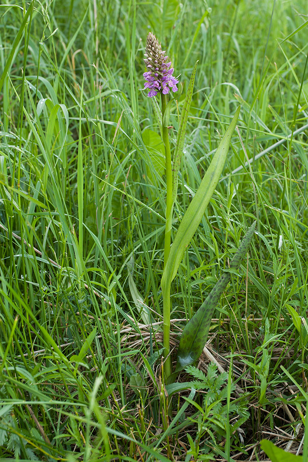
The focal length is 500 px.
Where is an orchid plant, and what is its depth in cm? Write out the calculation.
Location: (193, 212)
Opposite edges: (151, 32), (196, 359)
Span in the image = √((196 − 151)² + (359 − 32)²) = 330 px
True span ≈ 42.7 cm
Depth = focal length × true span / span in the image = 500 × 42.7 / 330 = 64.7 cm
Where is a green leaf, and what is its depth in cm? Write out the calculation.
Location: (197, 207)
Opposite edges: (163, 290), (239, 106)
Span in the image = √((239 − 163)² + (290 − 106)²) = 199 px
True span ≈ 25.6 cm
Depth = focal length × true span / span in the image = 500 × 25.6 / 199 = 64.3 cm
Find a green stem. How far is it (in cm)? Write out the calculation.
Location: (167, 234)
Opposite edges: (165, 95), (167, 375)
Span in the image = √((167 − 165)² + (375 − 95)²) = 280 px
True span ≈ 37.1 cm
Depth = focal length × true span / span in the image = 500 × 37.1 / 280 = 66.2 cm
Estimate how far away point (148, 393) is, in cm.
66.6
